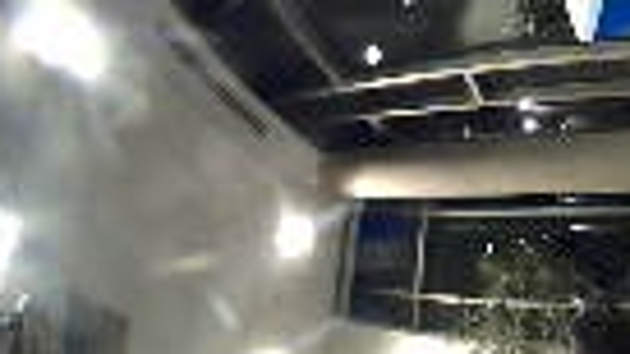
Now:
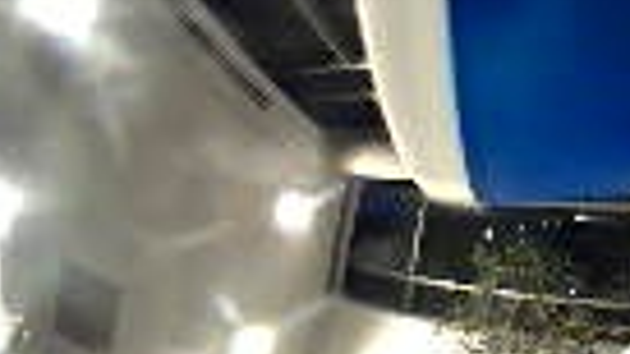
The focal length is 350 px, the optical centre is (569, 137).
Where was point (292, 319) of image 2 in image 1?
[299, 343]
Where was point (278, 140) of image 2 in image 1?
[277, 166]
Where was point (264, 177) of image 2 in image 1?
[265, 202]
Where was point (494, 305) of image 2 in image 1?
[502, 316]
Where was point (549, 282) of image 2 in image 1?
[556, 289]
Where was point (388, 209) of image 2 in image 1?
[390, 229]
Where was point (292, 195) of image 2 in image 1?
[293, 220]
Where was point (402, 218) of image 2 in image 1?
[404, 237]
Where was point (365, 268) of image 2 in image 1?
[370, 290]
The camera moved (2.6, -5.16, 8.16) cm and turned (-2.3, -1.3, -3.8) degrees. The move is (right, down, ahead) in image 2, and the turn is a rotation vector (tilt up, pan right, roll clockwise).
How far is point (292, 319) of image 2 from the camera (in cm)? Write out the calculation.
In image 1: (299, 343)
Lens distortion: too large to triangulate
Depth: about 282.8 cm
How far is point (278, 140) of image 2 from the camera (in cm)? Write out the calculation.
In image 1: (277, 166)
Lens distortion: too large to triangulate
Depth: about 301.2 cm
